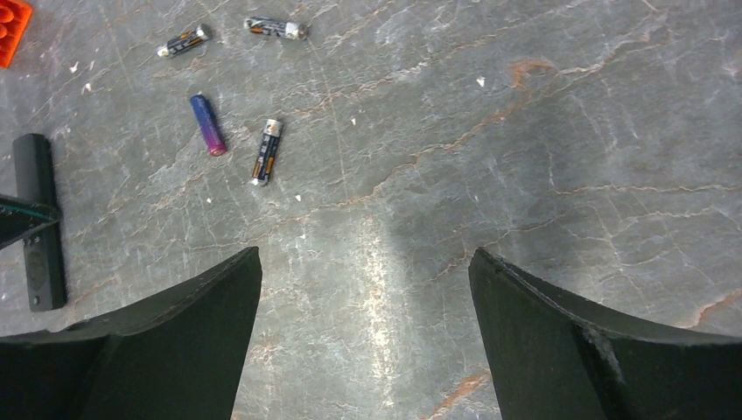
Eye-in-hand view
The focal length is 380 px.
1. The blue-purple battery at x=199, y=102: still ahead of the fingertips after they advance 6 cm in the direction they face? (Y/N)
Y
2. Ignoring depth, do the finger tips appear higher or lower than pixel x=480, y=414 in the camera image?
higher
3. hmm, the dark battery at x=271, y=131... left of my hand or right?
left
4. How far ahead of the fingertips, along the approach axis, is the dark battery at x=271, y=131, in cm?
10.2
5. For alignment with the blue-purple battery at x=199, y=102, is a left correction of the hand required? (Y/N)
Y
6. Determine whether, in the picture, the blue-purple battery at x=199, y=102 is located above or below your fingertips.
above
